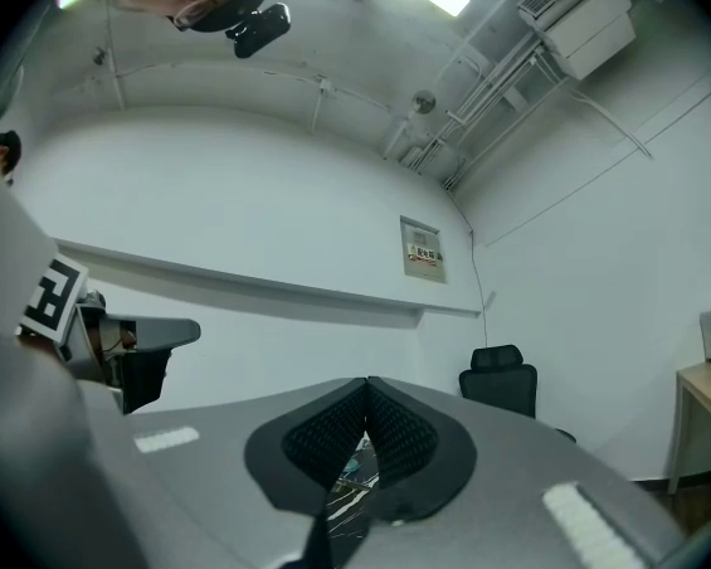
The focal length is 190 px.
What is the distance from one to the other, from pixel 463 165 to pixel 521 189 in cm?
69.3

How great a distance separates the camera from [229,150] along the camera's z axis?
1.083 metres

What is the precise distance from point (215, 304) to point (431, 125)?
86.02 inches

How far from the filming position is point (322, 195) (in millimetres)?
1230

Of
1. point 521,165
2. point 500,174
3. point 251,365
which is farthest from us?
point 500,174

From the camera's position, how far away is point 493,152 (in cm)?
144.5

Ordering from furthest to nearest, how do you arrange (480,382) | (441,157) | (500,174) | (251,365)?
(441,157) → (500,174) → (480,382) → (251,365)

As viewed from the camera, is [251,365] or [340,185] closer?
[251,365]

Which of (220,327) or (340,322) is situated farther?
(340,322)

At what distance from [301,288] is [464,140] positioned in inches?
86.56

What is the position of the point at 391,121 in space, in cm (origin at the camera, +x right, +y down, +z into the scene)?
(31.9, -151.7, 142.4)

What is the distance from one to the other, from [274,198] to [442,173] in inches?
71.14

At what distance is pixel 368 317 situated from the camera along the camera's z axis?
1216 millimetres

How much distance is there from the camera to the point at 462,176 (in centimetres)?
178.2

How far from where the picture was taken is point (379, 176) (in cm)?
154.5

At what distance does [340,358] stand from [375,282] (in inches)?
19.39

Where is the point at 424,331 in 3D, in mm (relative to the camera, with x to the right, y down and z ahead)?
(472, 325, 1232)

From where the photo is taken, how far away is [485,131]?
1420mm

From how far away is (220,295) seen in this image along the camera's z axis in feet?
3.059

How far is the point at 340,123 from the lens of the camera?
4.853 feet

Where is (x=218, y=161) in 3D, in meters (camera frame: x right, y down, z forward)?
(-0.952, -0.835, 1.021)

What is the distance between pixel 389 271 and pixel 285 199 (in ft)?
2.654
